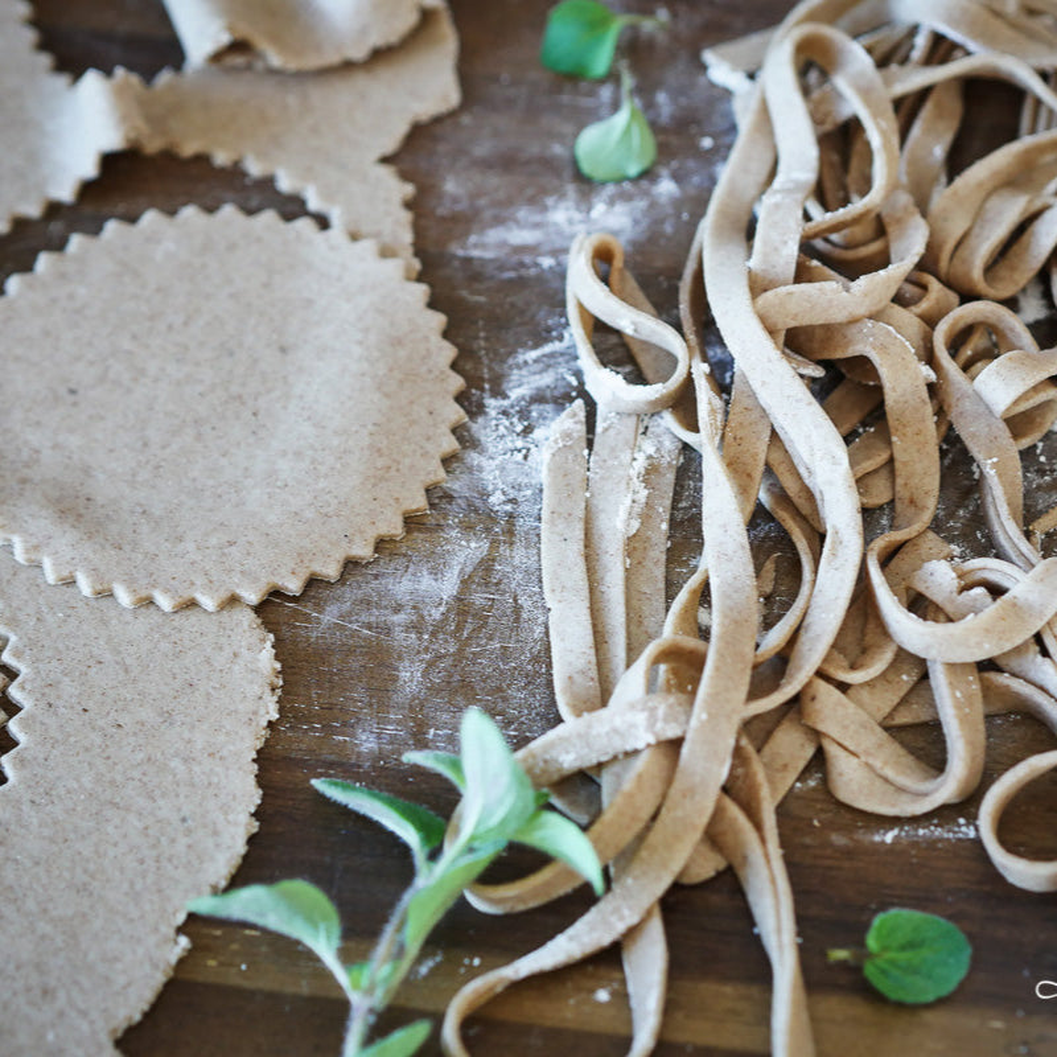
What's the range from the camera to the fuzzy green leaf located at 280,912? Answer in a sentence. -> The range from the camera to the fuzzy green leaf located at 280,912 is 27.4 cm.
